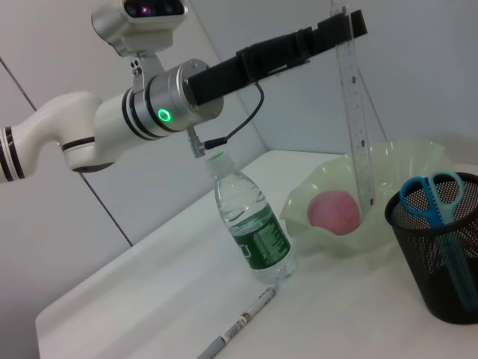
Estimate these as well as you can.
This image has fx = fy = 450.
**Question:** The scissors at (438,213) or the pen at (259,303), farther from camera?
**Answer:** The pen

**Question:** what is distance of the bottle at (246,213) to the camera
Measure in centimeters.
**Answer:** 53.2 centimeters

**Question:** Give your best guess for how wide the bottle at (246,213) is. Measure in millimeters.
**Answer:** 57 millimeters

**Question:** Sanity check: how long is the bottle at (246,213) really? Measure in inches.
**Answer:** 6.9 inches

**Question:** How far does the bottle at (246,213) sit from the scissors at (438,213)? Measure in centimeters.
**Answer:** 21.5 centimeters

